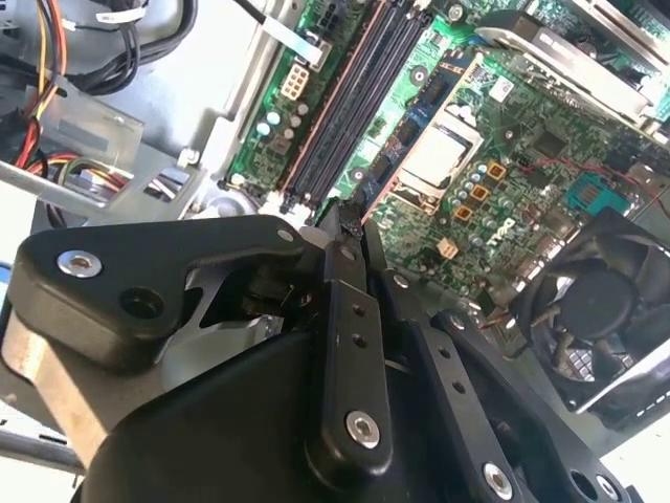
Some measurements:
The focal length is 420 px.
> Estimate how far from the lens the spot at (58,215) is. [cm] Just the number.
19.8
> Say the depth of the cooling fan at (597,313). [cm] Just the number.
23.1
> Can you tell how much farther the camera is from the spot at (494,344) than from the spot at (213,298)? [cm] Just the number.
21.8
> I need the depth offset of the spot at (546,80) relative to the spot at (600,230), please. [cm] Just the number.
-4.2
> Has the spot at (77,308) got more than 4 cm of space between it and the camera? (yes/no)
yes
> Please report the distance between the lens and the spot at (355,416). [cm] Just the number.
6.4
